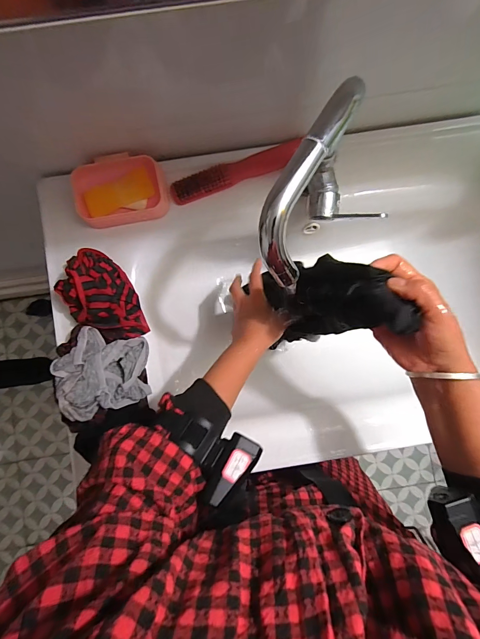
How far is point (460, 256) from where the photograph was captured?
542 millimetres

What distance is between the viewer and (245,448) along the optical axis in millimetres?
328

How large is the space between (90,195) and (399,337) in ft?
1.44

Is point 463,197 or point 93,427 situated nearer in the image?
point 93,427

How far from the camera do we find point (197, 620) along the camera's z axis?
184mm

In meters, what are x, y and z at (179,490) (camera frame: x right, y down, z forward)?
(-0.055, 0.156, 0.301)

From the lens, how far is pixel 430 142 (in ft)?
1.61

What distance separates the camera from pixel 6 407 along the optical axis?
48.15 inches

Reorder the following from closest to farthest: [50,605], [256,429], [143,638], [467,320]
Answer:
[143,638] → [50,605] → [256,429] → [467,320]

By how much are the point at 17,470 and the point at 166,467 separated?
1241mm

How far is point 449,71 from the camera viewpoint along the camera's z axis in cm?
55.5

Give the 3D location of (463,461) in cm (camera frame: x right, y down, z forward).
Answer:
(20.4, 12.9, 30.1)

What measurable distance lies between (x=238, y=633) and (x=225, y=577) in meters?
0.03

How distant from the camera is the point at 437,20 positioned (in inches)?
20.46

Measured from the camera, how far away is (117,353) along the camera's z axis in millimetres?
449

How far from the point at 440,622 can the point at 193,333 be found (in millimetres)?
455

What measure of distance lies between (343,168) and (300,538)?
0.52m

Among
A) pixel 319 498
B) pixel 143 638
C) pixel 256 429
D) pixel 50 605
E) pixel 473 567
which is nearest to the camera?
pixel 143 638

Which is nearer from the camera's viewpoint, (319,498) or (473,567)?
(473,567)

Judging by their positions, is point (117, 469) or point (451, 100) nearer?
point (117, 469)

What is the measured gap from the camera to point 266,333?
40.9 cm

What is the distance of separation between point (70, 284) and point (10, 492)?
1.15 metres

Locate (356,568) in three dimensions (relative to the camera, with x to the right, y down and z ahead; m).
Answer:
(0.075, 0.161, 0.213)
